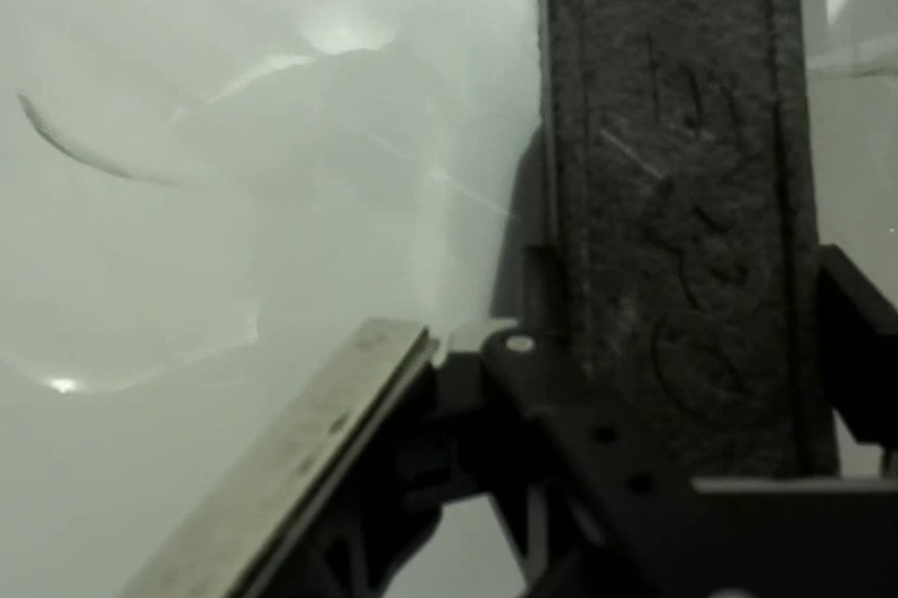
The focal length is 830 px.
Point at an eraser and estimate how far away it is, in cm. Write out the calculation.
Position in the image: (684, 148)
Edges: (547, 204), (813, 184)
Span in pixels = √((813 − 547)² + (204 − 184)²) = 267 px
Actual span ≈ 5.2 cm
Distance = focal length × actual span ÷ span in pixels = 830 × 5.2 ÷ 267 = 16.2 cm
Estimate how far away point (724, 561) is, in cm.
7.6
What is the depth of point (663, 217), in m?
0.164
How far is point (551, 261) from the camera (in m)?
0.153
